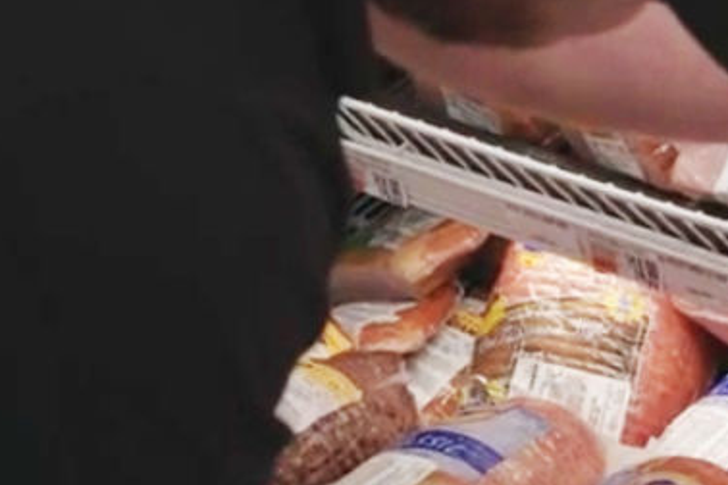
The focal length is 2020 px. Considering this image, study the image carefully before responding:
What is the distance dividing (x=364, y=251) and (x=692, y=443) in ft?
1.69

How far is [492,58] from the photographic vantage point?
1360mm

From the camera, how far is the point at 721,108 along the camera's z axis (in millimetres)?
1394

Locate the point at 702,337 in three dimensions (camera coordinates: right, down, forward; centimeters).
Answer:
(34, 10, 203)

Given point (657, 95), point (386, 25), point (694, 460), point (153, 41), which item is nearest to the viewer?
point (153, 41)

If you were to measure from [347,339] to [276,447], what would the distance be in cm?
121

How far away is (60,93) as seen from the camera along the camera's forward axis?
831 mm

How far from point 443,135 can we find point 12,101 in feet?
2.79

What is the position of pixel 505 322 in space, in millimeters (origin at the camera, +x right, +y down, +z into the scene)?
(143, 81, 2044)

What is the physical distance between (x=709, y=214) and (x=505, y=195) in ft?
0.55

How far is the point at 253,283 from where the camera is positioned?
0.88 meters

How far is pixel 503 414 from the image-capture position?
1802 millimetres

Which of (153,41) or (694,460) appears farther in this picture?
(694,460)

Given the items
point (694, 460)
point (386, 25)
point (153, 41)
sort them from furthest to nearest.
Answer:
point (694, 460), point (386, 25), point (153, 41)

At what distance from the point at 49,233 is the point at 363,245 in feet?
4.56

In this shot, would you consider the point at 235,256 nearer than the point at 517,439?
Yes

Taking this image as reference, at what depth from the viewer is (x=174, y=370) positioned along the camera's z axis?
0.87 meters

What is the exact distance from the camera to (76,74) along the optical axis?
832mm

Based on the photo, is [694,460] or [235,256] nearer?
[235,256]

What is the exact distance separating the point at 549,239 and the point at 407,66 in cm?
42

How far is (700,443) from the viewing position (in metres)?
1.83

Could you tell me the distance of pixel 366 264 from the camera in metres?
2.19

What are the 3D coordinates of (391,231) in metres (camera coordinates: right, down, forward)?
(0.03, -0.01, 2.23)
